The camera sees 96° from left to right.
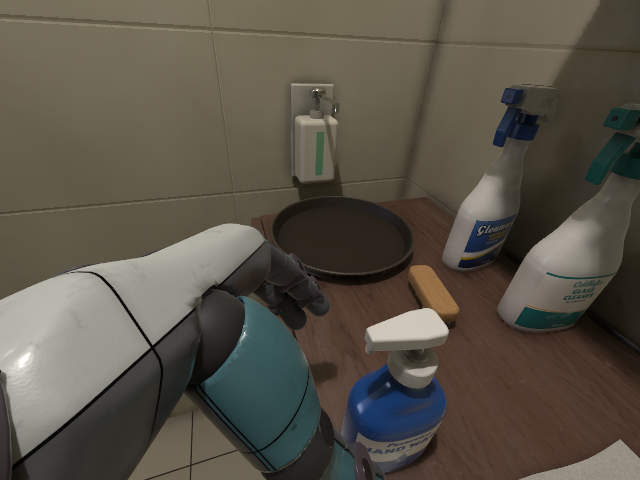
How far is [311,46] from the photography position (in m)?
0.545

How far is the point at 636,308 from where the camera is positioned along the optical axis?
35.7 centimetres

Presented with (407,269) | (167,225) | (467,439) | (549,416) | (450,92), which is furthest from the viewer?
(167,225)

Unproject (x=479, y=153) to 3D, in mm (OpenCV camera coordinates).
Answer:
(299, -162, 546)

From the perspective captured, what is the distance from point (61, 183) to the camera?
1.788 feet

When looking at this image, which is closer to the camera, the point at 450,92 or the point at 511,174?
the point at 511,174

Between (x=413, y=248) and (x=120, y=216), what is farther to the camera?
(x=120, y=216)

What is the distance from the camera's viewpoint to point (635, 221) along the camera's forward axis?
0.347m

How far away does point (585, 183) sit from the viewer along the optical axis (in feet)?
1.281

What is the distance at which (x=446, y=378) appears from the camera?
323 millimetres

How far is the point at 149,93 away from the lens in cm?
51.0

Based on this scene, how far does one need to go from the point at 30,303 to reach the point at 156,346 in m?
0.027

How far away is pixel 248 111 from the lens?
0.574 meters

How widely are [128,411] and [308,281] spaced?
16.0 centimetres

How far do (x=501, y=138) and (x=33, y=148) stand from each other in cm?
73.6

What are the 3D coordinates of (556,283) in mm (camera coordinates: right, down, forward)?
(267, 49, 328)

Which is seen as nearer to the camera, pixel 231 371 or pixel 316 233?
pixel 231 371

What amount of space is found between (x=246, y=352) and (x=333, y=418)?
0.241 meters

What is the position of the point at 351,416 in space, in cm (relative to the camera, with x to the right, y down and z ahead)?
(2.4, 13.3, 21.9)

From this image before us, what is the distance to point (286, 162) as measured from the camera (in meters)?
0.656

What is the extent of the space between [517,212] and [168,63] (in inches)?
24.36

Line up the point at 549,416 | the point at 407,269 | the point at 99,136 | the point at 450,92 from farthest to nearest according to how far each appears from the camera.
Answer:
1. the point at 450,92
2. the point at 99,136
3. the point at 407,269
4. the point at 549,416
